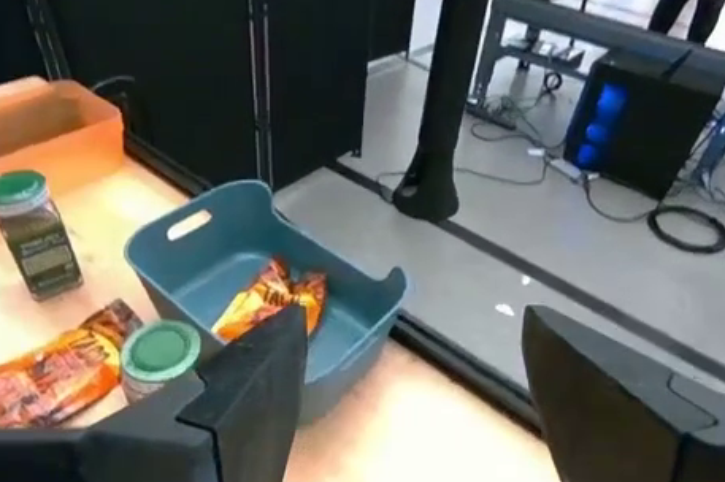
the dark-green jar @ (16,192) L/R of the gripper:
left
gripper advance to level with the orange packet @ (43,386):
0.211 meters
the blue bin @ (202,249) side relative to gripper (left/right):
left
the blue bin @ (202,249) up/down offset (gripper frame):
0.120 meters down
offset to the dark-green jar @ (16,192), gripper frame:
0.280 meters left, then 0.050 meters down, then 0.280 meters forward
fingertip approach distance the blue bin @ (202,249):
0.335 meters
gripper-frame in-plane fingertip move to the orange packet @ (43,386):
0.247 meters left, then 0.177 meters down
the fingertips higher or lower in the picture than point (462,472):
higher
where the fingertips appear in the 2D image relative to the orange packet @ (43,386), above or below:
above
